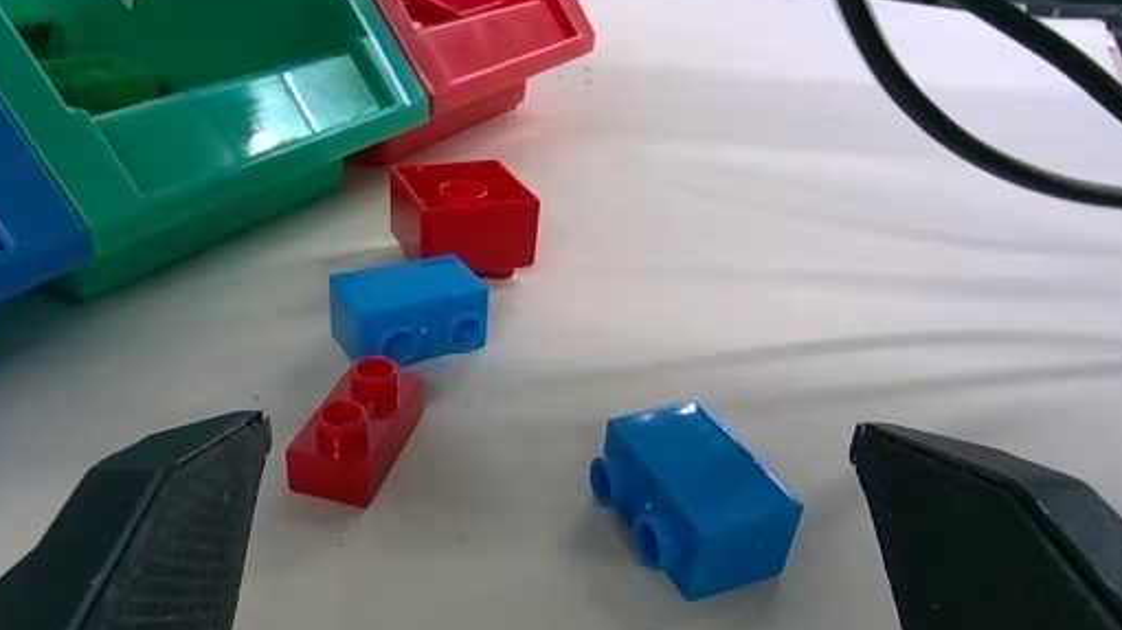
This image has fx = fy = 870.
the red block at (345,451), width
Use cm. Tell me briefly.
The breadth of the red block at (345,451) is about 1.8 cm.
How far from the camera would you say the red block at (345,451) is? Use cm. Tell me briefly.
The range from the camera to the red block at (345,451) is 15.9 cm.
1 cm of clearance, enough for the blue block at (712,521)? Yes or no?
No.
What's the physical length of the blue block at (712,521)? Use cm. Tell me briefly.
Tip to tip, the blue block at (712,521) measures about 3.8 cm.
